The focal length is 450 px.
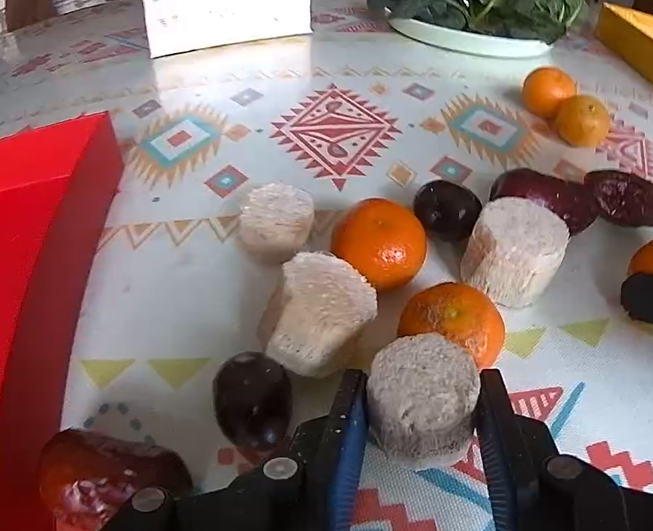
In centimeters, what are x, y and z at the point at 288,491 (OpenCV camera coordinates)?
(-0.9, 4.1, 7.5)

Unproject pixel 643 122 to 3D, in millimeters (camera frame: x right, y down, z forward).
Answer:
(235, -113, 265)

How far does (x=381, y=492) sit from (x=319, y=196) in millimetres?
132

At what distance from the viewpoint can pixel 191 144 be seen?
24.0cm

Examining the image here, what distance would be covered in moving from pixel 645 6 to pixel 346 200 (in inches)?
113.60

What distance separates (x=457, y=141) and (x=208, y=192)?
137 millimetres

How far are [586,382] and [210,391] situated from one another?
132mm

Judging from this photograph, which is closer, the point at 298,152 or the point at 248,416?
the point at 248,416

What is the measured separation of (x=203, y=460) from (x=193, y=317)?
0.181ft

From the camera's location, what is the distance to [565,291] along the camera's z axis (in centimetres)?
16.3

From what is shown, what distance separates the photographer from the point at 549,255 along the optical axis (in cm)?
13.7

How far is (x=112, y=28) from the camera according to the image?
1.375ft

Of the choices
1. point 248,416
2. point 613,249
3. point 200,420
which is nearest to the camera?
point 248,416

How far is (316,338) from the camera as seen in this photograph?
0.412ft

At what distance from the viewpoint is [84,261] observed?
0.576ft

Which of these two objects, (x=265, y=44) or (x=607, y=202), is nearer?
(x=607, y=202)

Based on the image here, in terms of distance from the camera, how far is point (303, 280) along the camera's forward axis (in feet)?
0.437

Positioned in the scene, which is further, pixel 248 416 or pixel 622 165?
pixel 622 165

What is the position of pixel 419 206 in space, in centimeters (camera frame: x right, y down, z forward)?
(3.7, -2.4, 17.5)

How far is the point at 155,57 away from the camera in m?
0.333

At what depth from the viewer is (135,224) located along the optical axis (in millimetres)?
198

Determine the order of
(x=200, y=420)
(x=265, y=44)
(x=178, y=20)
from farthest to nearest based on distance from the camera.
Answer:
(x=265, y=44) → (x=178, y=20) → (x=200, y=420)

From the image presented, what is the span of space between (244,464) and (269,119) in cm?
19.3
